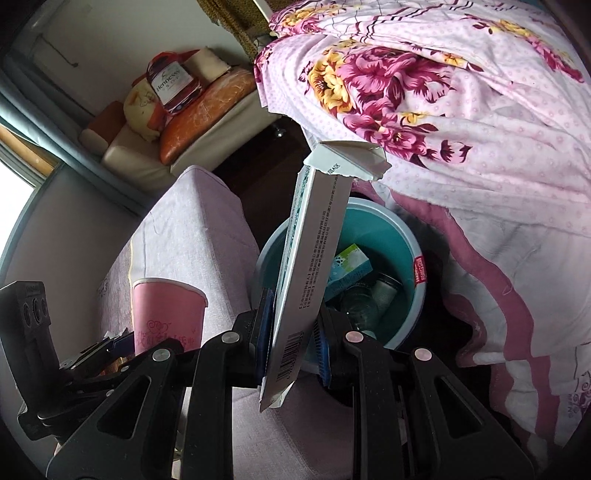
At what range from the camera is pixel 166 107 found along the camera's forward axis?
101.7cm

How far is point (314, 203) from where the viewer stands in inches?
2.97

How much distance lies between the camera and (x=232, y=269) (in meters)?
0.323

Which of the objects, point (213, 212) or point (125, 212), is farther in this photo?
point (125, 212)

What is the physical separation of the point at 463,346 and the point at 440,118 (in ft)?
1.647

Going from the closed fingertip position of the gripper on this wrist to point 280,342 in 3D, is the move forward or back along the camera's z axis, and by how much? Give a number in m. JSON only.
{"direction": "back", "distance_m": 0.046}

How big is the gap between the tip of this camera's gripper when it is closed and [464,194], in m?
0.171

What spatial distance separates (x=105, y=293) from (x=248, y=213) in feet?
2.525

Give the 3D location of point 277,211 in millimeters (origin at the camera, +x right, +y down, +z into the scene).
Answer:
(-67, -124, 1047)

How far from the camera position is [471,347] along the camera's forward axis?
0.288 m

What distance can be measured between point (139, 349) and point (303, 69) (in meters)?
0.452

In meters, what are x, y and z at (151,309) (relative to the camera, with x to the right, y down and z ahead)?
(-0.109, 0.055, 0.147)

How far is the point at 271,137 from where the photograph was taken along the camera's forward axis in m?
1.268

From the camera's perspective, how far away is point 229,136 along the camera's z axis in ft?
3.381

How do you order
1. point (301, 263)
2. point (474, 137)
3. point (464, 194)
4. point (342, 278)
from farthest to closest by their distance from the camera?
point (342, 278) → point (464, 194) → point (474, 137) → point (301, 263)

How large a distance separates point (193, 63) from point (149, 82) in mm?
307

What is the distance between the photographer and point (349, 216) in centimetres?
33.2

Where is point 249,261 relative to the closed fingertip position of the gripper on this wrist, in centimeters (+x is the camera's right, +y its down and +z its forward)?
(-7.5, 0.3, 26.2)

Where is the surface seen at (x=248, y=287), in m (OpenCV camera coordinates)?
(-0.065, 0.074, 0.330)

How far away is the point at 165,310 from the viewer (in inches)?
5.94

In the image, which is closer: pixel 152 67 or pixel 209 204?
pixel 209 204

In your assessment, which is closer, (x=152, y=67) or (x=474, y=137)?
(x=474, y=137)

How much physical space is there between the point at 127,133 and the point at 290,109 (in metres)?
1.076

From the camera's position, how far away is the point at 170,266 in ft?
1.168

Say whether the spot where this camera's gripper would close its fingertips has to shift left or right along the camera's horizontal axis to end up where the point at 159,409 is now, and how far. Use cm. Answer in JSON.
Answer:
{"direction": "left", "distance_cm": 3.6}

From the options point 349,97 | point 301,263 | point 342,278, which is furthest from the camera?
point 342,278

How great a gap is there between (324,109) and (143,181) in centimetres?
106.3
